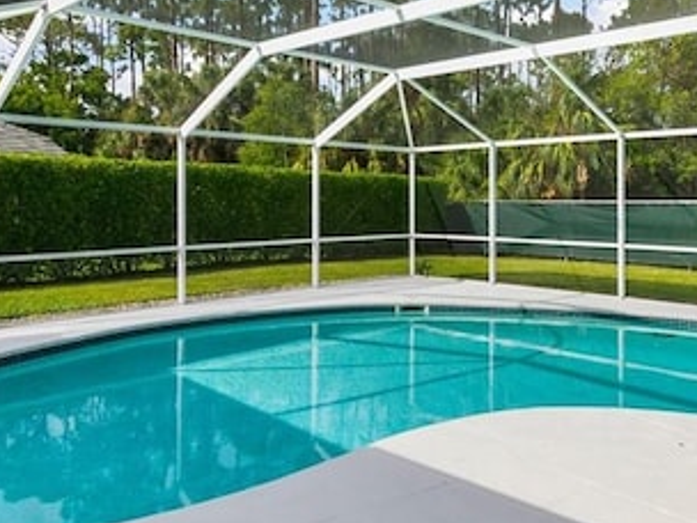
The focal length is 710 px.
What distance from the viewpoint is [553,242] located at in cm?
1237

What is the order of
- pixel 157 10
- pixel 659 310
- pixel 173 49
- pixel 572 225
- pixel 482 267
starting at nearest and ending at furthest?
pixel 157 10 → pixel 659 310 → pixel 572 225 → pixel 482 267 → pixel 173 49

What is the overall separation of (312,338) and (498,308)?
2.90m

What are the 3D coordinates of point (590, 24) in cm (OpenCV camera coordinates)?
(274, -268, 764)

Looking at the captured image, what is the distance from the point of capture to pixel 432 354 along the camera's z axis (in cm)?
894

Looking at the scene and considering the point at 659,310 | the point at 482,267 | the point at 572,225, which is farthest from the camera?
the point at 482,267

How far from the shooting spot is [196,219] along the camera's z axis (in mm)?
14523

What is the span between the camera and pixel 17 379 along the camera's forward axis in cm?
760

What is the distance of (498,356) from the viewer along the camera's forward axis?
28.5 ft

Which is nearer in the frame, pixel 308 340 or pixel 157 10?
pixel 157 10

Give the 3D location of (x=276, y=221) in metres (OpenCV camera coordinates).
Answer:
(-1.54, -0.91, 15.51)

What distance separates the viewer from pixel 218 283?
42.7 ft

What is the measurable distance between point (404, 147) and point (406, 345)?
16.1 ft

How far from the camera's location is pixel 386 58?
31.3 feet

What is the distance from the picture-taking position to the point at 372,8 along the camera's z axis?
770 cm

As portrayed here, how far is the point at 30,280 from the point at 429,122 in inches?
298

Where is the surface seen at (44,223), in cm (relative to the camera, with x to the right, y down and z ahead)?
(-527, -70, 1273)

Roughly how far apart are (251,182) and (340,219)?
2130 millimetres

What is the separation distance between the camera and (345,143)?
1317 centimetres

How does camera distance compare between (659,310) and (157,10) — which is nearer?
(157,10)

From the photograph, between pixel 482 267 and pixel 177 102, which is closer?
pixel 482 267

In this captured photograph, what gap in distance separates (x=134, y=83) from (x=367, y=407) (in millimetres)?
20218

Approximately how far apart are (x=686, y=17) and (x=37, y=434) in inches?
293
